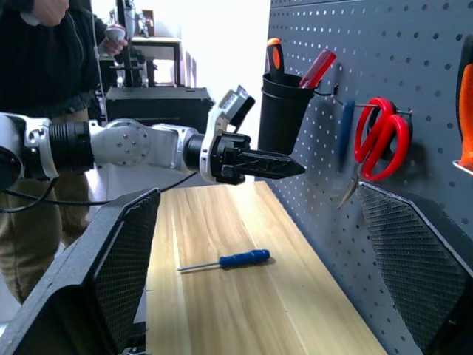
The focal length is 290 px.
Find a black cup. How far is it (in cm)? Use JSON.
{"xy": [284, 103], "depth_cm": 41.5}
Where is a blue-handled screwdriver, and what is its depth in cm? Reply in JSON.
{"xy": [255, 257], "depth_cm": 48.6}
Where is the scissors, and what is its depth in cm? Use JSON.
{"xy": [389, 126], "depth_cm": 28.2}
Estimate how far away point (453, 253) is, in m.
0.06
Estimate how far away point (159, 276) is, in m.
0.46
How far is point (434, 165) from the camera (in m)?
0.28
